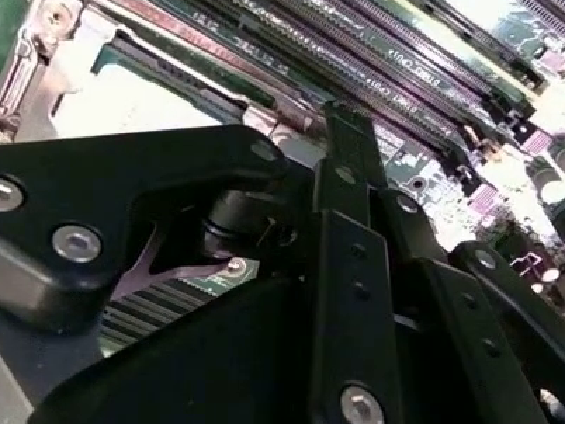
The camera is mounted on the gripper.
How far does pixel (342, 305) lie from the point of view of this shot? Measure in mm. ~81 millimetres
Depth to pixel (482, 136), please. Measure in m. ~0.153 metres
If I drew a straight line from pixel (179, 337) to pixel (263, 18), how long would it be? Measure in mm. ~96 millimetres
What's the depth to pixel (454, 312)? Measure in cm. ~9.1 centimetres
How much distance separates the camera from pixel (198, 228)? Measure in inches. ~4.3 inches
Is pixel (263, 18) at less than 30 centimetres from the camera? Yes
